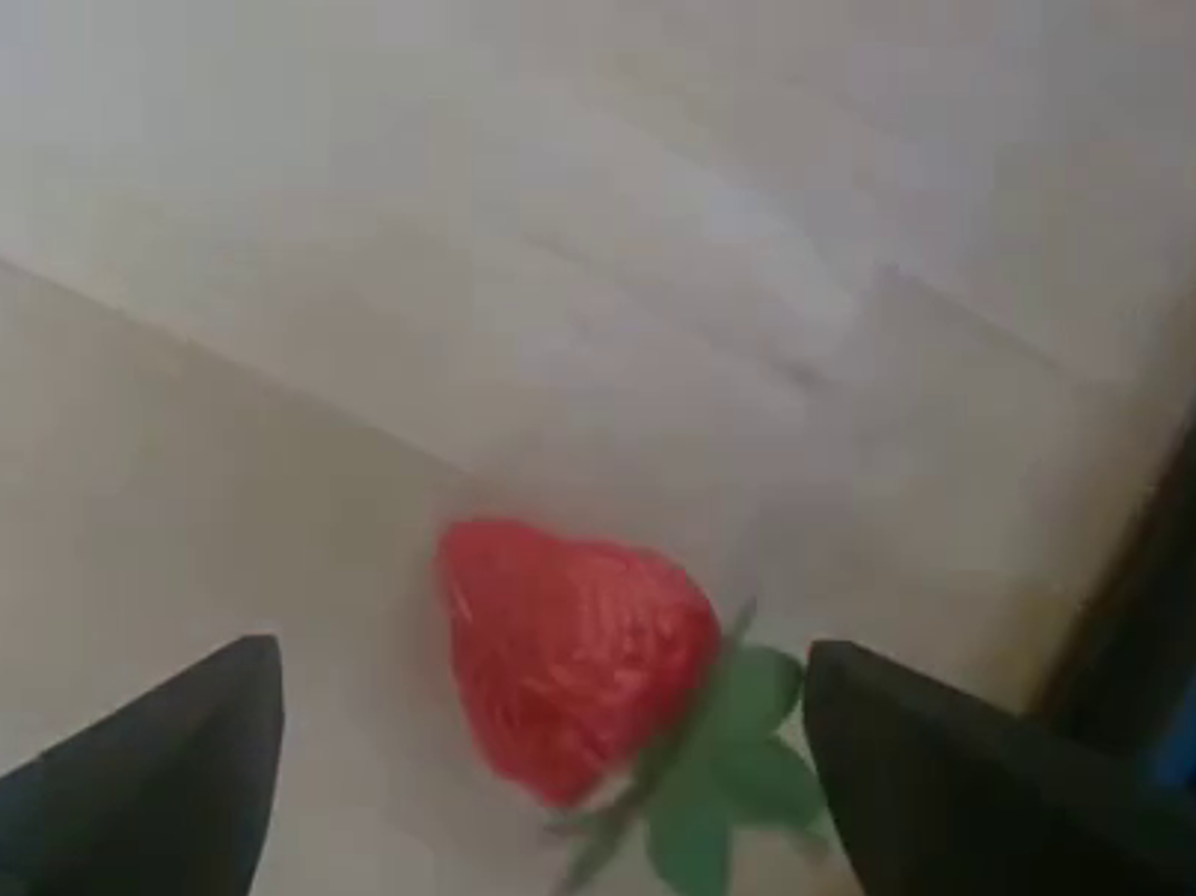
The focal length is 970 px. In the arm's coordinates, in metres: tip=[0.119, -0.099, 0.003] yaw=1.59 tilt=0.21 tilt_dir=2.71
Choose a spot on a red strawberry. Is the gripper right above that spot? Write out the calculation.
Red strawberry: at (568, 654)
Where the gripper would land: (563, 694)
Gap right in the picture: about -0.002 m
Gap up in the picture: about 0.008 m
Picture right, in the arm's axes = (cos(yaw), sin(yaw)) = (cos(1.59), sin(1.59)) = (-0.019, 1.000)
Picture up, in the arm's axes = (-sin(yaw), cos(yaw)) = (-1.000, -0.019)
Move = gap right * picture right + gap up * picture up = -0.002 * (-0.019, 1.000) + 0.008 * (-1.000, -0.019) = (-0.008, -0.002) m
Goal = tip + move = (0.119, -0.099) + (-0.008, -0.002) = (0.111, -0.101) m
Distance to move = sqrt((-0.008)^2 + (-0.002)^2) = 0.008 m
Lined up (within 0.02 m)? 0.008 < 0.02, so yes
